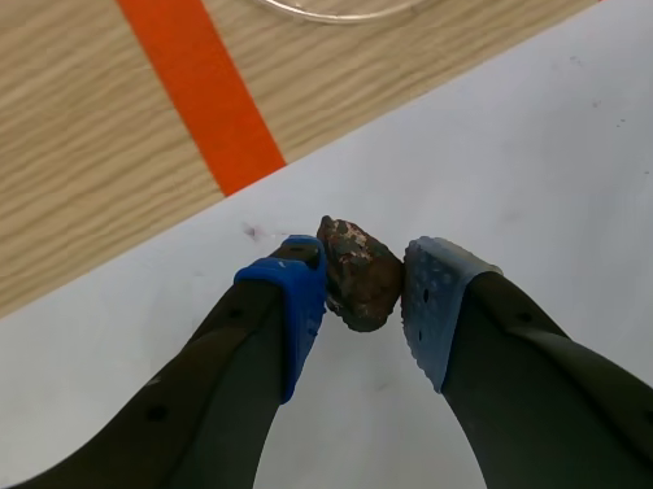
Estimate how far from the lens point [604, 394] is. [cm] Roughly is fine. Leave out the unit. 8
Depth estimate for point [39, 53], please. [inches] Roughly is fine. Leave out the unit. 5
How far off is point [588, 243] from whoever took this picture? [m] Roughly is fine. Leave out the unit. 0.15
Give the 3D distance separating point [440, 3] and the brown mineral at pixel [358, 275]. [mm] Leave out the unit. 76
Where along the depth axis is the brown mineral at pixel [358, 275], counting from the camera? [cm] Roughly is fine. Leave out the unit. 14
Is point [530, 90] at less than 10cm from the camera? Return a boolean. false
